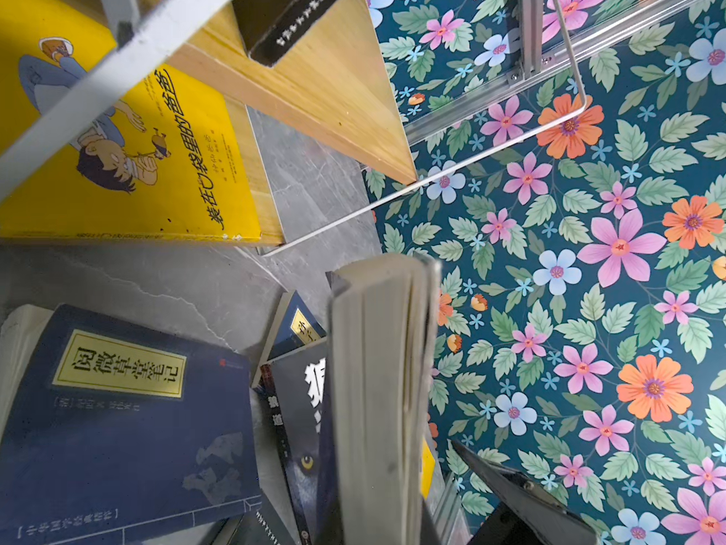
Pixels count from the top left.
1. Which side border of the image, left or right, has less space between it and the yellow book at (146,176)?
left
2. Should a rope on the dark book at (121,447) be pulled leftwards to centre it in the frame?
no
